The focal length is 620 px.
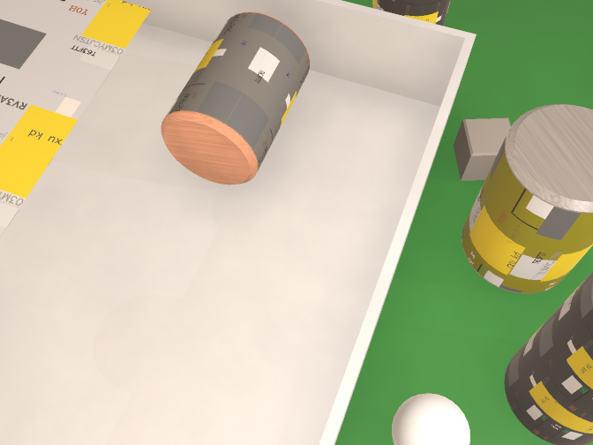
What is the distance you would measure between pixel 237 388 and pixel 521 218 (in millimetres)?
195

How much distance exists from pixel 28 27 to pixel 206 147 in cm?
17.8

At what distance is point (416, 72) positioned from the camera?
1.580 ft

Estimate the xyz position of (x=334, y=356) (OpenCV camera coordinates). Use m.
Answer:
(0.024, 0.085, 0.395)

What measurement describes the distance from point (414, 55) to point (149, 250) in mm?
242

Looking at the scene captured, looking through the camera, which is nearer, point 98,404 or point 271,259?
point 98,404

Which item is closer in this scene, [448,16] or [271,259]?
[271,259]

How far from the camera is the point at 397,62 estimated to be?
1.574 feet

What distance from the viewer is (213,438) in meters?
0.37

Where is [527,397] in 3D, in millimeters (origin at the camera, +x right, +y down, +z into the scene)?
(128, 98, 353)

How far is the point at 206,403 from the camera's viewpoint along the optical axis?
1.241 feet

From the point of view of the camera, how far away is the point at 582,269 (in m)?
0.43

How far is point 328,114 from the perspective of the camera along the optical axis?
49.7 cm

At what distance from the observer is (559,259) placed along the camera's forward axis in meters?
0.38

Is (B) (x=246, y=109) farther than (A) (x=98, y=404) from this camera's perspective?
Yes

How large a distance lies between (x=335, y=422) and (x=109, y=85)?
0.34m

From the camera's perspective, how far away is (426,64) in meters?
0.47
